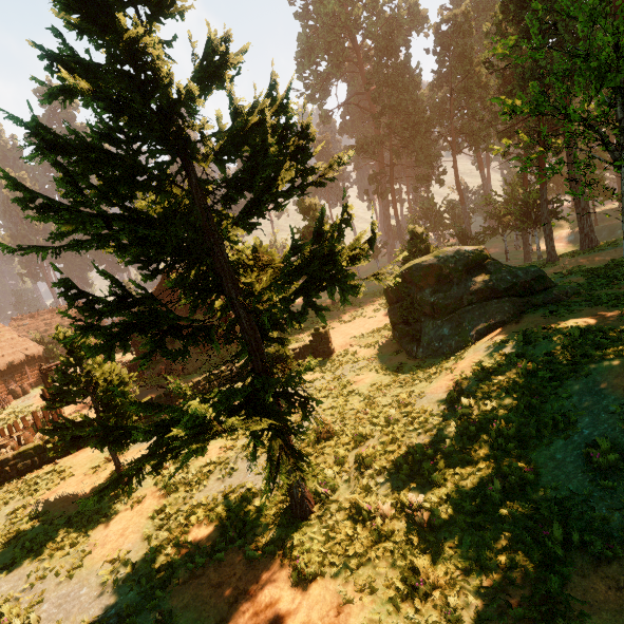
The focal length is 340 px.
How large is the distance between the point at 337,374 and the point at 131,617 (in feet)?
41.4

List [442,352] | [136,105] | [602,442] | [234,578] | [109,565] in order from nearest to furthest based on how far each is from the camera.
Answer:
[136,105]
[602,442]
[234,578]
[109,565]
[442,352]

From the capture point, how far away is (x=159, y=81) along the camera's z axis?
5.47 metres

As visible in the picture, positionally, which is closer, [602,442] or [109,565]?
[602,442]

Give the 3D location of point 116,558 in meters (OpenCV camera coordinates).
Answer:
(-5.47, 6.90, 9.78)

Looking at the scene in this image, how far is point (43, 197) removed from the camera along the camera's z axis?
5.58 meters

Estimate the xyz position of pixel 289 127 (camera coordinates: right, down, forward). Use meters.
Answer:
(-0.46, -3.96, 7.15)

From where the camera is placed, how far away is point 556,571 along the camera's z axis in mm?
6030

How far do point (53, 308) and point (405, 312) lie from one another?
202 feet

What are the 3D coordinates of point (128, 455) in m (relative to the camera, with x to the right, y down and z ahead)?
(-8.07, 6.32, 15.24)

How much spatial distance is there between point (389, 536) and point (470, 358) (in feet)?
26.1

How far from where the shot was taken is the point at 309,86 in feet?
155

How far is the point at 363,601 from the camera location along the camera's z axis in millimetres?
7112

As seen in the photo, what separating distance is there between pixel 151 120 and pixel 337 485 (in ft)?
33.2

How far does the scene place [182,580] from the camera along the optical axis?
8.76 meters

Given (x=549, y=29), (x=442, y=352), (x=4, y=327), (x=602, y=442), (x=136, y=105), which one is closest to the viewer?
(x=136, y=105)

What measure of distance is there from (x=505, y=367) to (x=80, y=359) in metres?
14.8

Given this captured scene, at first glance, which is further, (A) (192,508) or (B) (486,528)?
(A) (192,508)

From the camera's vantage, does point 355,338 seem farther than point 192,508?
Yes

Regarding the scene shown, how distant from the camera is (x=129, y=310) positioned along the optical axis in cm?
726

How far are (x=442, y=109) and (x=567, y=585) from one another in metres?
51.1

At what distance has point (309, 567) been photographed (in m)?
8.21

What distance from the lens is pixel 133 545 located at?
33.2ft
